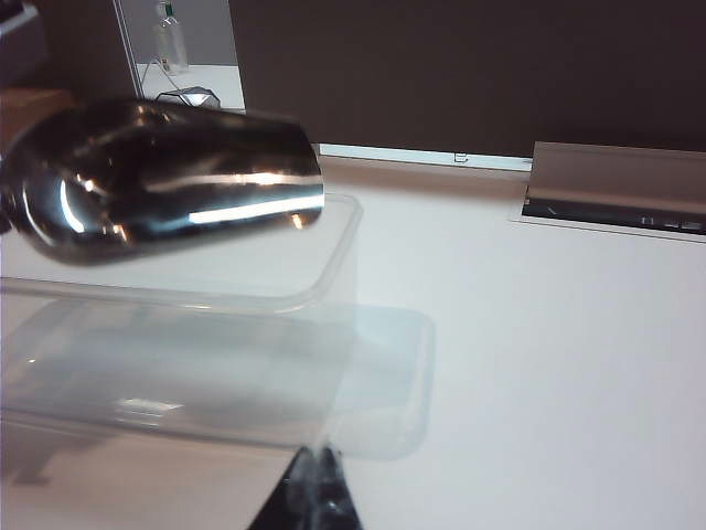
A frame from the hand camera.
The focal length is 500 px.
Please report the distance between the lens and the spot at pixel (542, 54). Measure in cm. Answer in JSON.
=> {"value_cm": 56}
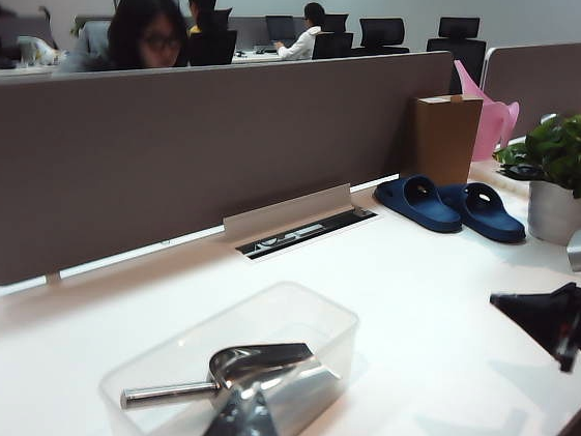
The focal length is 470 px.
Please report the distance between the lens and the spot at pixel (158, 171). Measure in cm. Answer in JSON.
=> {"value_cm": 84}
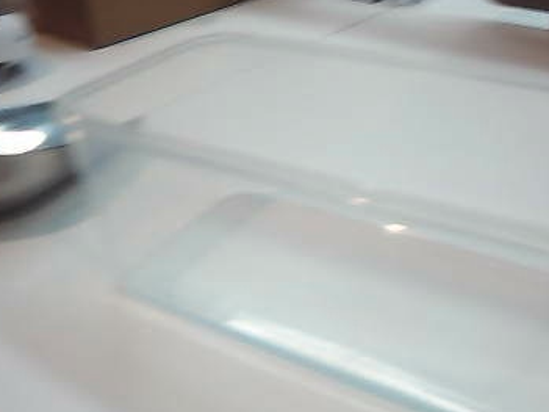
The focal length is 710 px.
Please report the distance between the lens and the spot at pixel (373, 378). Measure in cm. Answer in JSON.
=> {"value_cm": 31}
